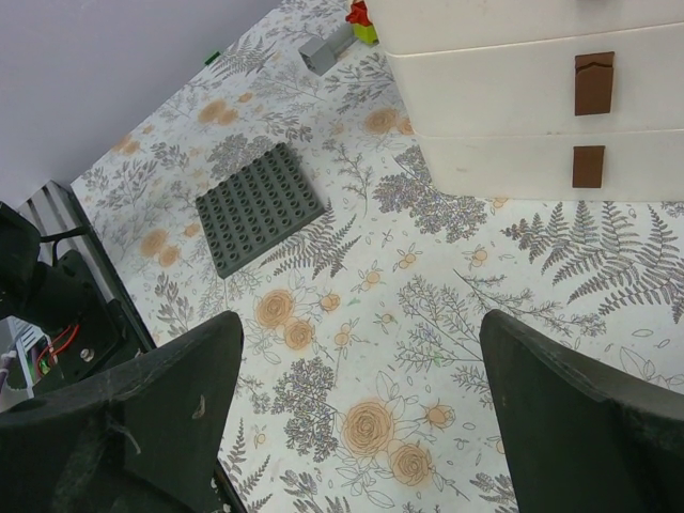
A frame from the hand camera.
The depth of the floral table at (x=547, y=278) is 34.4cm.
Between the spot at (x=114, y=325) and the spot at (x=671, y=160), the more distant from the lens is the spot at (x=114, y=325).
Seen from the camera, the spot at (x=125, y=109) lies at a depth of 76.1cm.
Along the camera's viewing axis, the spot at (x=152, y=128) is 70.9cm out.
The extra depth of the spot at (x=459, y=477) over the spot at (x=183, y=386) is 19.7cm.
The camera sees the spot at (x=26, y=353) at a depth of 54.8cm.
